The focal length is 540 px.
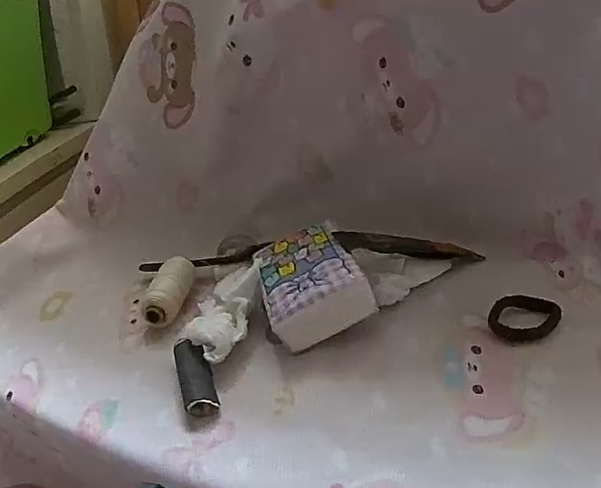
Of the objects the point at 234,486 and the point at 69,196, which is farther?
the point at 69,196

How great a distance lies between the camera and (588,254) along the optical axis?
0.312 metres

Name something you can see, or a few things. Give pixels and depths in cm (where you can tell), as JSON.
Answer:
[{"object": "dark cylinder", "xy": [198, 389], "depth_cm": 24.7}, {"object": "black hair tie", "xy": [524, 319]}, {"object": "thin dark stick", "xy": [387, 244], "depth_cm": 29.8}]

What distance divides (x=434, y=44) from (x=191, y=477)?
26.4 cm

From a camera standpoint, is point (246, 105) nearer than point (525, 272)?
No

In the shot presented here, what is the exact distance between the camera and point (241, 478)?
0.209 meters

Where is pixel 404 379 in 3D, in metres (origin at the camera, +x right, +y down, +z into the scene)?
(0.049, 0.064, 0.247)

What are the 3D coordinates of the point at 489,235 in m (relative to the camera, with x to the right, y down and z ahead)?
(0.122, -0.007, 0.334)

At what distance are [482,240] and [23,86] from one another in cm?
62.1

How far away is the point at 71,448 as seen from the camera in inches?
9.84

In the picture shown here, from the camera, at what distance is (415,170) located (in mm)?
338

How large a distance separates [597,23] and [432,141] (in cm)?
12.6

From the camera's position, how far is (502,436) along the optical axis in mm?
206

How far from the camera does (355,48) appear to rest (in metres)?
0.323

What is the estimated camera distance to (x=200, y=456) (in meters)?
0.222

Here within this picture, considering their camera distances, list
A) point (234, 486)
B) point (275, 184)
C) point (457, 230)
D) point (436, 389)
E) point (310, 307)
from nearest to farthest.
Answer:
1. point (234, 486)
2. point (436, 389)
3. point (310, 307)
4. point (457, 230)
5. point (275, 184)

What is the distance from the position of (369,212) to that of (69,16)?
57.0 centimetres

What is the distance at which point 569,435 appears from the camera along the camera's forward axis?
0.653 feet
